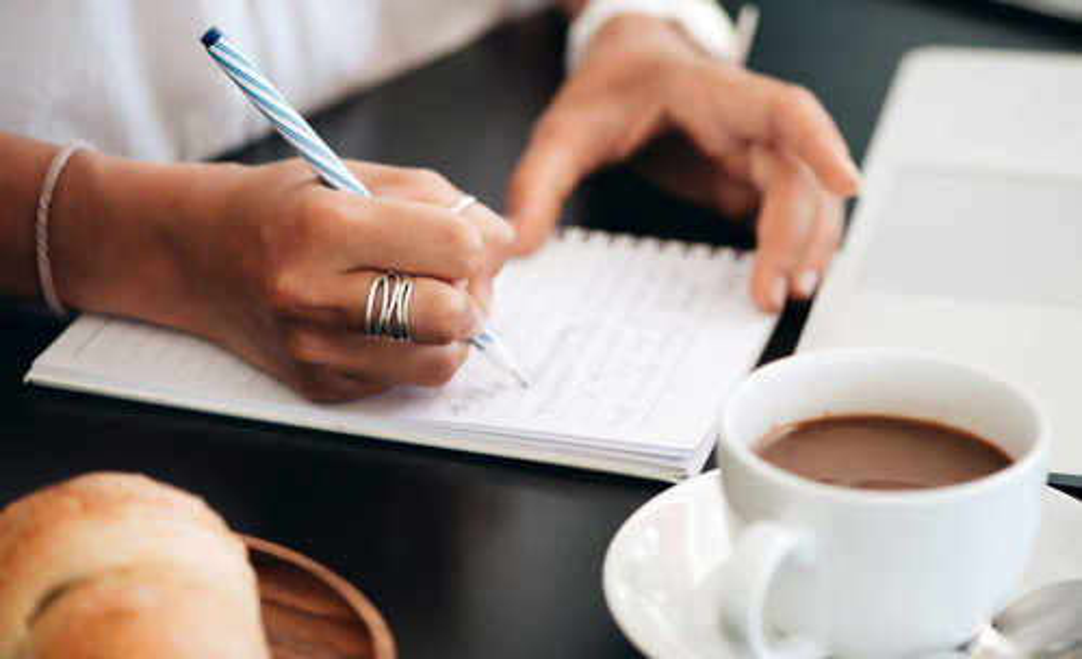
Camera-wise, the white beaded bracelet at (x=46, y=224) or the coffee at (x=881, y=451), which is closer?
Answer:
The coffee.
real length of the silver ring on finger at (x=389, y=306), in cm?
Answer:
Approximately 1.9 centimetres.
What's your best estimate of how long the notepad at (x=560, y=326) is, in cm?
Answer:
Approximately 22.5 centimetres.
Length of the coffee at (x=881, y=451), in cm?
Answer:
Approximately 6.2 centimetres.
